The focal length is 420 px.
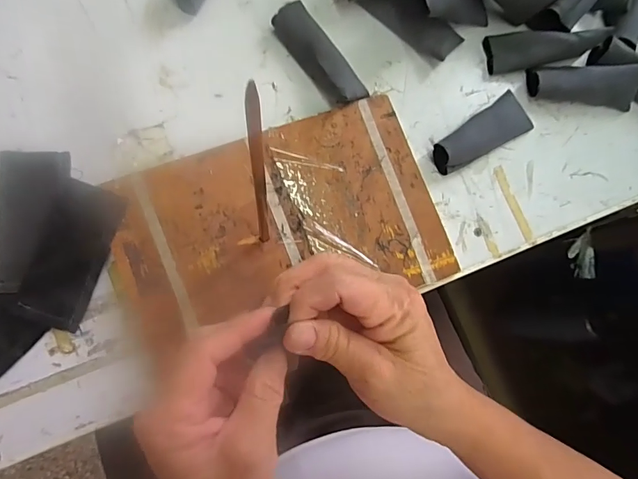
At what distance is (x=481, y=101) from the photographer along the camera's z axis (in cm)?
42.0

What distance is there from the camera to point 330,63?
14.80 inches

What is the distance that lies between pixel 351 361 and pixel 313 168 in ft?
0.68

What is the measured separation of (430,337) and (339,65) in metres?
0.27

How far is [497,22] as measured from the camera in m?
0.43

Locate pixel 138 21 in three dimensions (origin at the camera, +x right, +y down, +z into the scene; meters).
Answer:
(-0.165, -0.199, 0.381)

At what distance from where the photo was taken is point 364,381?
0.21 m

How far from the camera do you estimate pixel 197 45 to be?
385 mm

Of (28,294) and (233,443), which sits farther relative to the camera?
(28,294)

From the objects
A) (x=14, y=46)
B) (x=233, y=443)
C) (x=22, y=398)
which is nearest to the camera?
(x=233, y=443)

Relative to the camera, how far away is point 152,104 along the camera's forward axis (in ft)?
1.22

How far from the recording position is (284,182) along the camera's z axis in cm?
36.3

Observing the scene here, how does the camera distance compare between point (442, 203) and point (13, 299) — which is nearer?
point (13, 299)

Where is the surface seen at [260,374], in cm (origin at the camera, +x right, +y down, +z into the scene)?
(-2.8, 6.5, 20.0)

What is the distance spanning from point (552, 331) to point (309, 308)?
79.7 cm

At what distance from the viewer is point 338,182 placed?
372 mm

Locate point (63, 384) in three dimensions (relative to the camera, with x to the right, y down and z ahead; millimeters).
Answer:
(-204, 116, 323)

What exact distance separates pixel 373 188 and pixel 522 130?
0.16 m

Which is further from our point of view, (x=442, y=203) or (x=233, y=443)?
(x=442, y=203)

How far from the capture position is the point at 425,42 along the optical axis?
0.39 m

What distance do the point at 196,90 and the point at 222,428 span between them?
30.0 centimetres

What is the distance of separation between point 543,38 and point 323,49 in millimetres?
211

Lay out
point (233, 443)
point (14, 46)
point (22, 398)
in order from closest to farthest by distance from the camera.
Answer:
point (233, 443)
point (22, 398)
point (14, 46)
